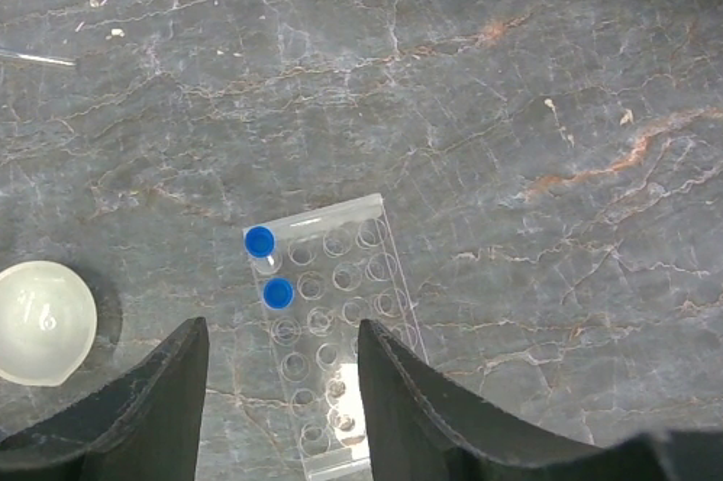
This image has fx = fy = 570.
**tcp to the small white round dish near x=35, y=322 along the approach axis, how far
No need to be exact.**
Approximately 9 cm

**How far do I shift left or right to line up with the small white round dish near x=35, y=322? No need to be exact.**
13 cm left

